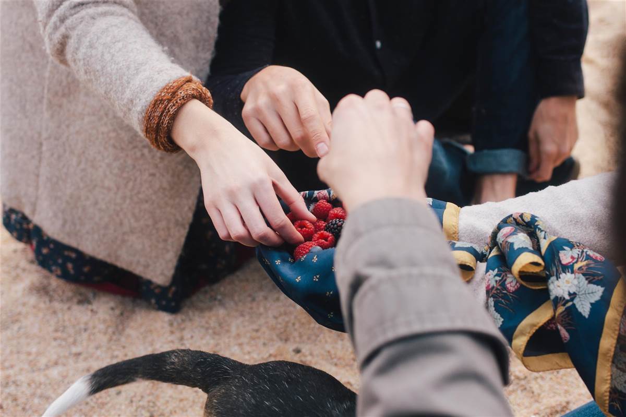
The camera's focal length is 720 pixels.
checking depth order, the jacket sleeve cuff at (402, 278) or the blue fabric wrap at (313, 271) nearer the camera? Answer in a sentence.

The jacket sleeve cuff is the nearer one.

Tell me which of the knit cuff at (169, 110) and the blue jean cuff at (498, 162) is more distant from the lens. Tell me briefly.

the blue jean cuff

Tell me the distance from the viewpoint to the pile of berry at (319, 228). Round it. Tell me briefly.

79 cm.

